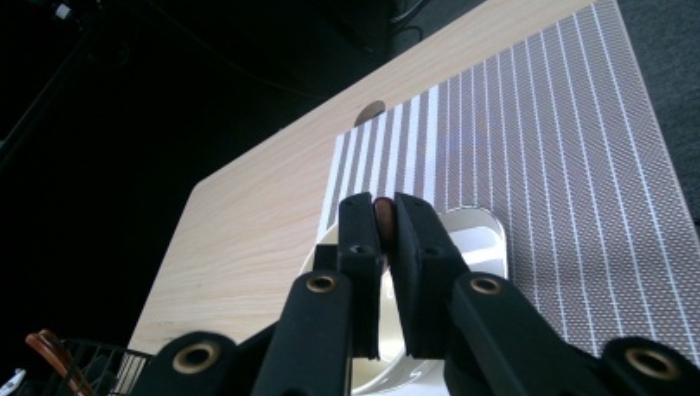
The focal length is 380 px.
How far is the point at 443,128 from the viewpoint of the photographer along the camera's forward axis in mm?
352

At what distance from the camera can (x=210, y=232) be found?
65.5 centimetres

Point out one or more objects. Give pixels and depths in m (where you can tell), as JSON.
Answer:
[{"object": "basket", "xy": [108, 362]}, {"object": "spatula", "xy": [52, 346], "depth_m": 0.436}]

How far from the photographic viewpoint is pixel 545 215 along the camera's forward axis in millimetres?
246

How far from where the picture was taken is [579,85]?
0.887 ft

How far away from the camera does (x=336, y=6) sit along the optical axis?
5.370 feet

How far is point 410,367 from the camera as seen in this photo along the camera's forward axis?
0.221m

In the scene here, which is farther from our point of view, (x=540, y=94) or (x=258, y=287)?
(x=258, y=287)

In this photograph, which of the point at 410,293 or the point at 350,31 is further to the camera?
the point at 350,31

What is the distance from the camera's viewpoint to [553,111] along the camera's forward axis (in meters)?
0.276

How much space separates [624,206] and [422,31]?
67.16 inches

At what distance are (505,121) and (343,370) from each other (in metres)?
0.295

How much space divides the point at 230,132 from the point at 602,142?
148.6 centimetres

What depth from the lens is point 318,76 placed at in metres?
1.667

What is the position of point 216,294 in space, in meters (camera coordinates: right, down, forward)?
(-0.189, 0.137, 0.528)

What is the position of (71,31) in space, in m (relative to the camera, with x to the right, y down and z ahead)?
(-0.930, -0.555, 1.224)

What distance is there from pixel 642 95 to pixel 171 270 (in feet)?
2.393

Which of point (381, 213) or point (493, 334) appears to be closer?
point (493, 334)
